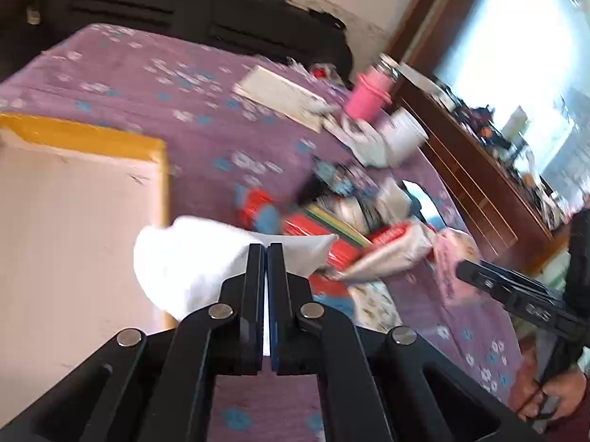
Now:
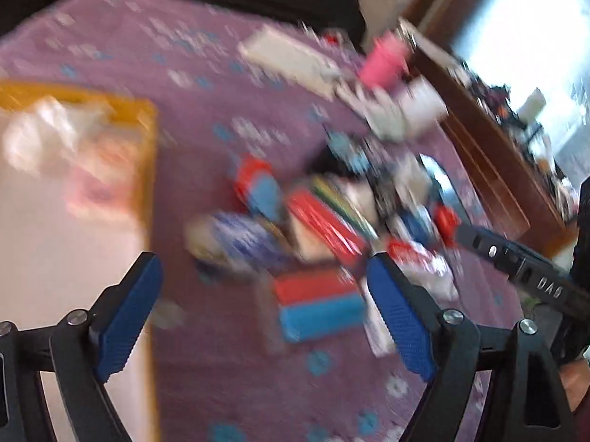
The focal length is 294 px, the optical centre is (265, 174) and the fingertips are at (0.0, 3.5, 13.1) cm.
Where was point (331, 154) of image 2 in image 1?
[318, 181]
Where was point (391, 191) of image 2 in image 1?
[374, 209]
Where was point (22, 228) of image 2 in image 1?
[49, 246]
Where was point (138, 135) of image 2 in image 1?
[151, 168]
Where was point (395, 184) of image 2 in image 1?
[377, 204]
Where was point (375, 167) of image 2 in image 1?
[358, 190]
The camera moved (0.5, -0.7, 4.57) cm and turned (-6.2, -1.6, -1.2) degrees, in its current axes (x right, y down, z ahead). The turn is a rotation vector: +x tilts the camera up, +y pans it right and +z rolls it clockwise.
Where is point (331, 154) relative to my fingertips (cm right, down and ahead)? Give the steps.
In image 1: (318, 181)
Lens distortion: small
With the camera's turn undone = (318, 181) rotated by (6.2, 1.6, 1.2) degrees = (327, 150)
Disparity in x = 327 - 331 = -4 px, too small to triangulate
Estimated depth ~ 31.3 cm
Right of the camera ~ 7.2 cm
Down from the camera ~ -2.2 cm
Offset = (right, down, depth) - fingertips = (7.2, -2.2, 31.3) - (0.0, 3.5, 13.1) = (7.2, -5.7, 18.2) cm
Is that point where the fingertips would close? no
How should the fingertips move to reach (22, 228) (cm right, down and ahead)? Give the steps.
In image 1: (49, 246)
Lens distortion: too large to triangulate
Estimated depth ~ 16.8 cm
Right of the camera ~ -18.9 cm
Down from the camera ~ 4.2 cm
Offset = (right, down, depth) - fingertips = (-18.9, 4.2, 16.8) - (0.0, 3.5, 13.1) = (-18.9, 0.7, 3.7) cm
Is that point where the fingertips would close? no
